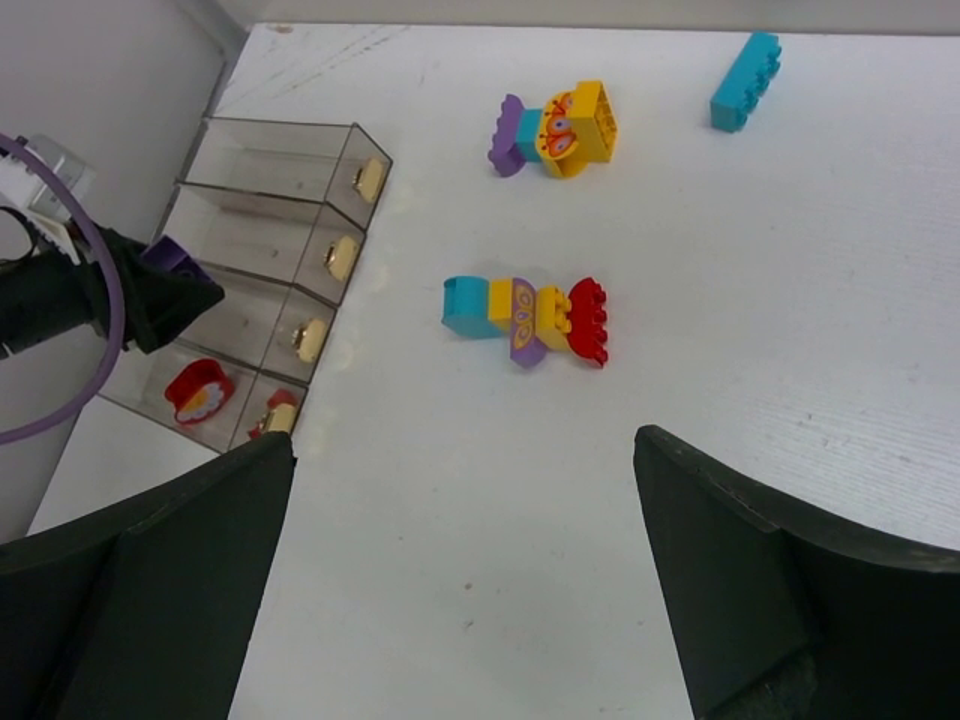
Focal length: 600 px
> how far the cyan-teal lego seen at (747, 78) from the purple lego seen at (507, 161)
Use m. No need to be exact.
Around 0.19 m.
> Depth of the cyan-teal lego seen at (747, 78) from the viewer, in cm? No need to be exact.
Around 43 cm.
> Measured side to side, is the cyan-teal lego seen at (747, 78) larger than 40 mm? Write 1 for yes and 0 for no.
0
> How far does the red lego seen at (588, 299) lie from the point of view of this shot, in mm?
Around 435 mm.
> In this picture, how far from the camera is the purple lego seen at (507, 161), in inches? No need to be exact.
Around 20 in.
